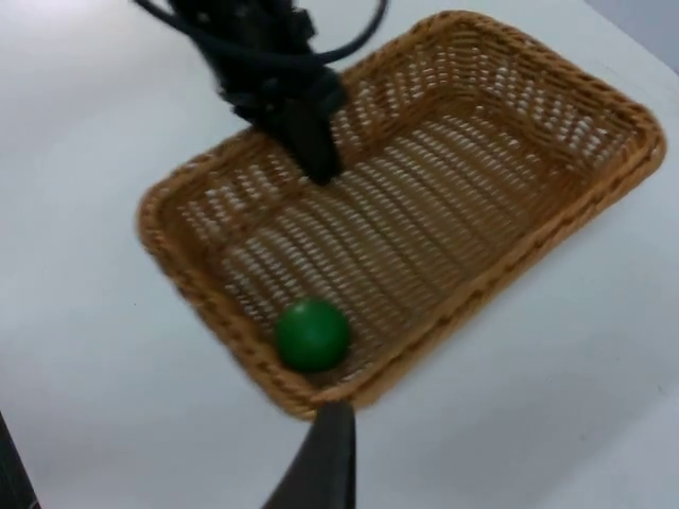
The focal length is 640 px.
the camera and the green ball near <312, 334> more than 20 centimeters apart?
yes
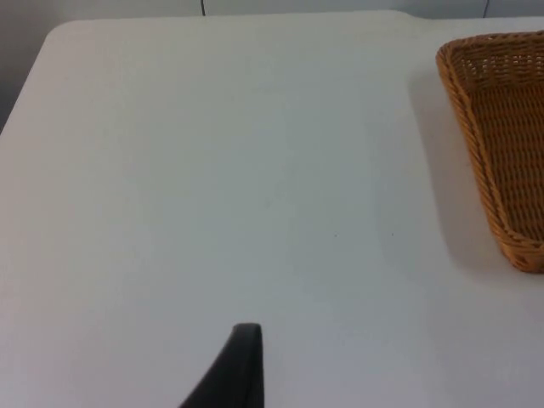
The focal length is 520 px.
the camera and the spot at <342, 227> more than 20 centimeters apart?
yes
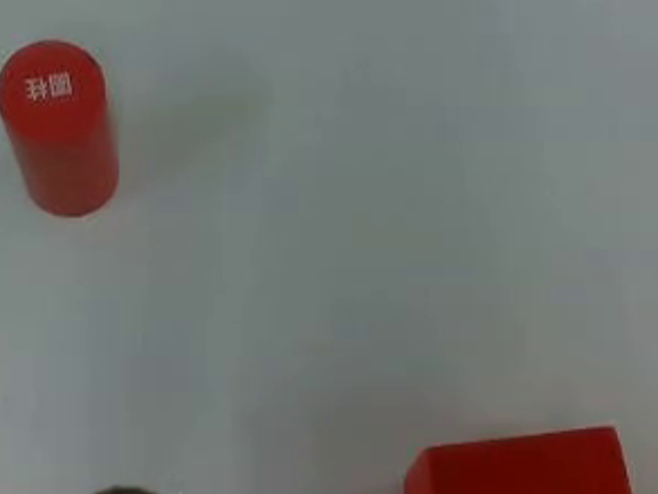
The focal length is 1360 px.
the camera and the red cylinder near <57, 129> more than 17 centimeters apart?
yes
